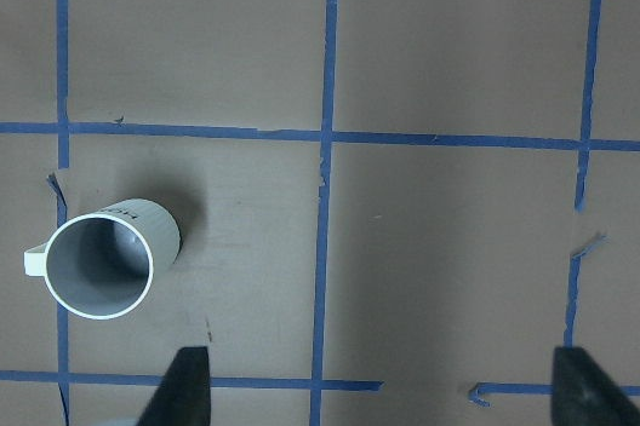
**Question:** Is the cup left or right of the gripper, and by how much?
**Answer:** Left by 22.6cm

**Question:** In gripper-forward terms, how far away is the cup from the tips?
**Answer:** ~34.6cm

